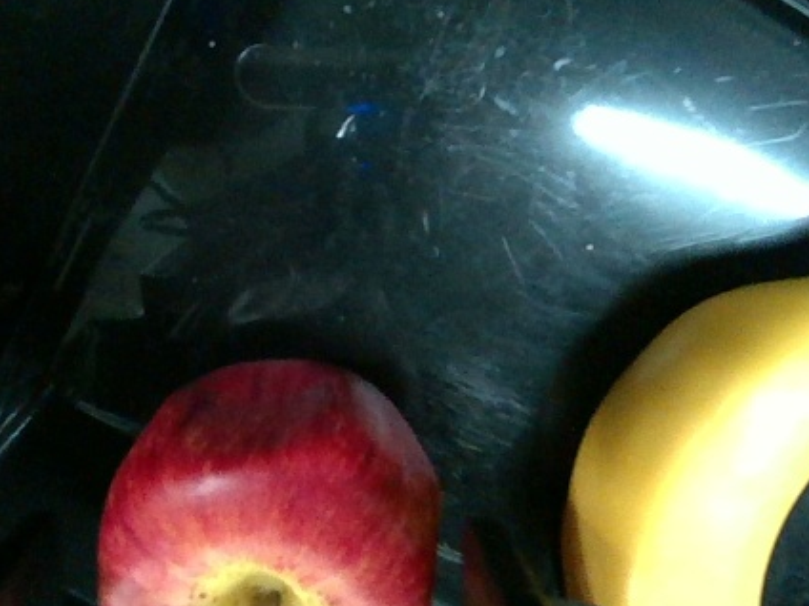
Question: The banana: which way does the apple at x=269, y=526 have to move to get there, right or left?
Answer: Right

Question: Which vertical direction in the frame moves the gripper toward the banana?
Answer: Up

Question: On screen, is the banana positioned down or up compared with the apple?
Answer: Up

